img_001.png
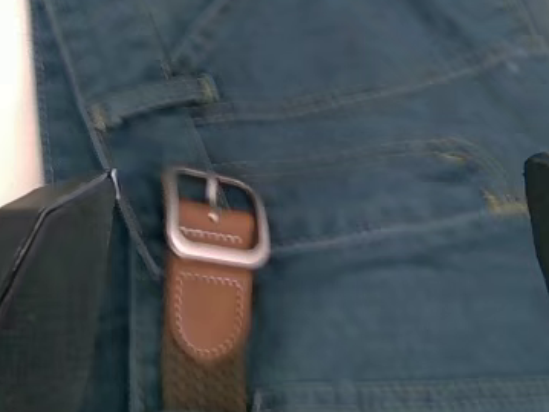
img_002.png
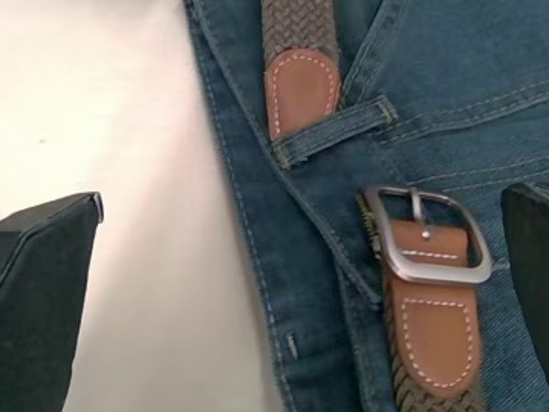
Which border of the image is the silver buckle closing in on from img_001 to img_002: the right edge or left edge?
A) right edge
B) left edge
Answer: A
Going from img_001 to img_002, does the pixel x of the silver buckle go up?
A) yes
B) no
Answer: A
